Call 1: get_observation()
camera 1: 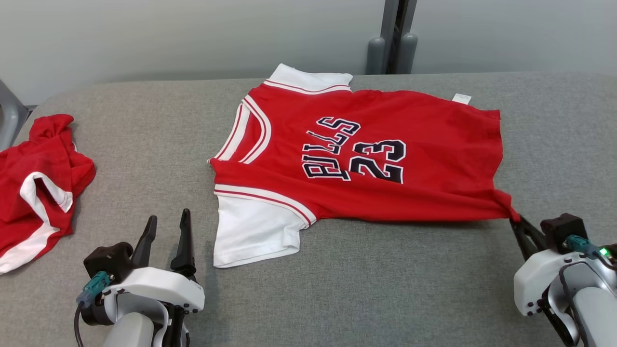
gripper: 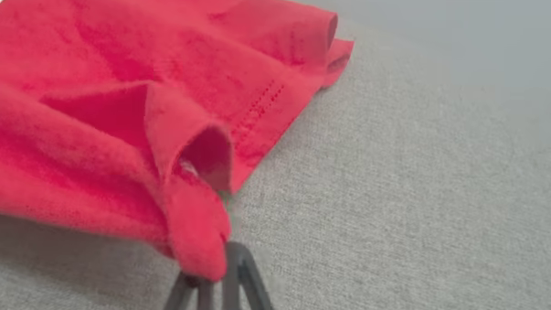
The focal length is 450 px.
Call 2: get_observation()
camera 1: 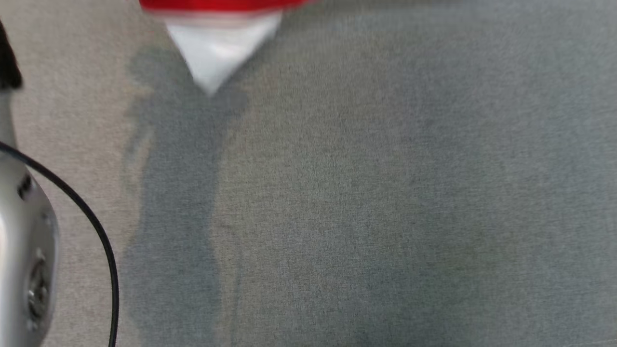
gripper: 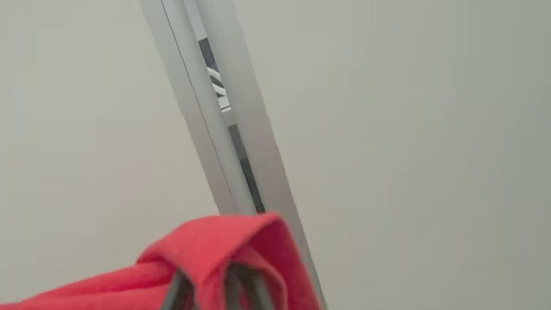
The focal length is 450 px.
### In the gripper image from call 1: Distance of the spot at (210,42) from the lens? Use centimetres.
Around 19.4 cm.

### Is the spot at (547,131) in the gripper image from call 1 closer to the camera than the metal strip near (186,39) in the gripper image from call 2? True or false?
True.

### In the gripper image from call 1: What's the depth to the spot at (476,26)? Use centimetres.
Around 62.6 cm.

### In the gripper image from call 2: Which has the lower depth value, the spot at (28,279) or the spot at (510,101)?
The spot at (510,101).

